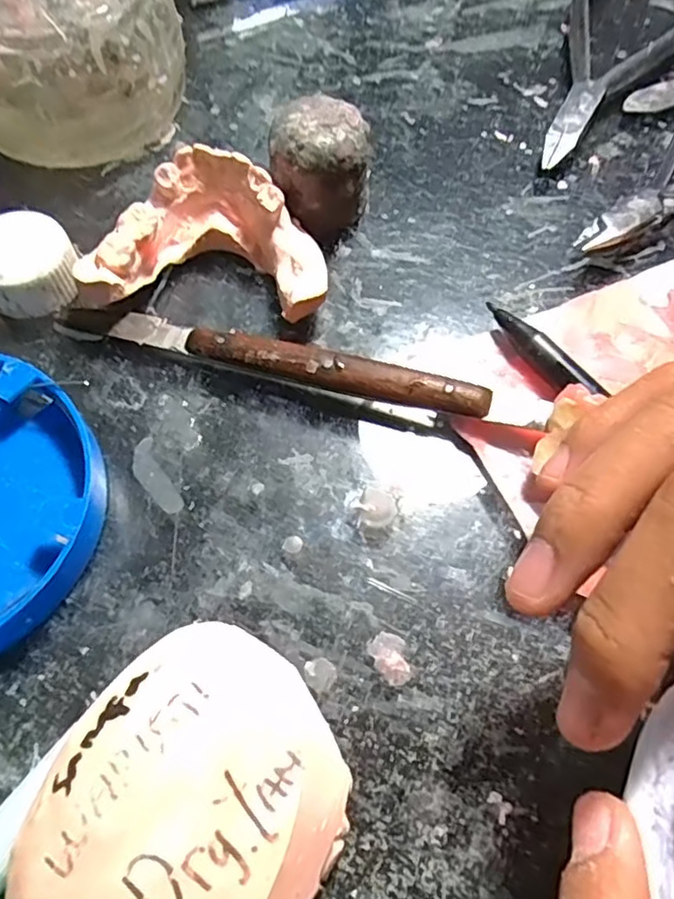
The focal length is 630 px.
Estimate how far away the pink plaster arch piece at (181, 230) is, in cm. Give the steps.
Edge pixels: (74, 264), (326, 264)
Actual span across the line of sight ≈ 7.4 cm
Span in the image = 326 - 74 = 252 px
Depth = focal length * actual span / span in the image = 630 * 7.4 / 252 = 18.5 cm
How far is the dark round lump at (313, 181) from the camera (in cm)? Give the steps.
Edge pixels: (323, 94), (323, 249)
Actual span across the line of sight ≈ 4.8 cm
Span in the image = 249 - 94 = 155 px
Depth = focal length * actual span / span in the image = 630 * 4.8 / 155 = 19.5 cm
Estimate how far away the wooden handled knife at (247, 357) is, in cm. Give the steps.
Edge pixels: (63, 311), (489, 410)
Actual span across the line of sight ≈ 12.2 cm
Span in the image = sqrt((489 - 63)^2 + (410 - 311)^2) = 437 px
Depth = focal length * actual span / span in the image = 630 * 12.2 / 437 = 17.6 cm
